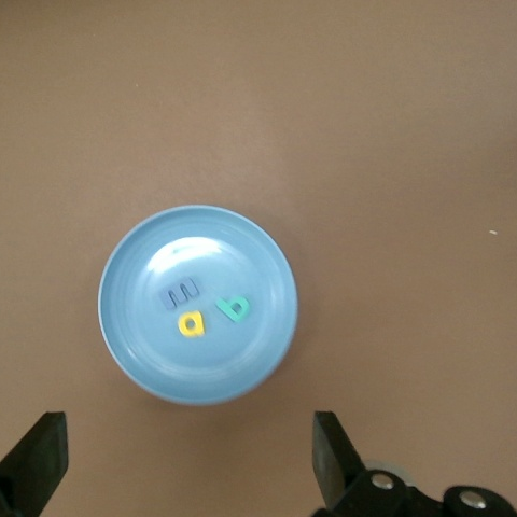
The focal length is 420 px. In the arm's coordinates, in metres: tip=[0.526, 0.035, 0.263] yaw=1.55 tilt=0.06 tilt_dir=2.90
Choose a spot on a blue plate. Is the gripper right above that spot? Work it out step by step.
Blue plate: pixel (198, 301)
Spot straight below the gripper: (204, 315)
Offset right in the picture: about -0.006 m
Offset up in the picture: about 0.016 m
Picture right, in the arm's axes = (cos(yaw), sin(yaw)) = (cos(1.55), sin(1.55)) = (0.021, 1.000)
Picture up, in the arm's axes = (-sin(yaw), cos(yaw)) = (-1.000, 0.021)
Move = offset right * picture right + offset up * picture up = -0.006 * (0.021, 1.000) + 0.016 * (-1.000, 0.021) = (-0.016, -0.006) m
New position = tip + move = (0.526, 0.035) + (-0.016, -0.006) = (0.510, 0.029) m
Length of the move = sqrt((-0.016)^2 + (-0.006)^2) = 0.017 m
Lined up (within 0.02 m)? 0.017 < 0.02, so yes
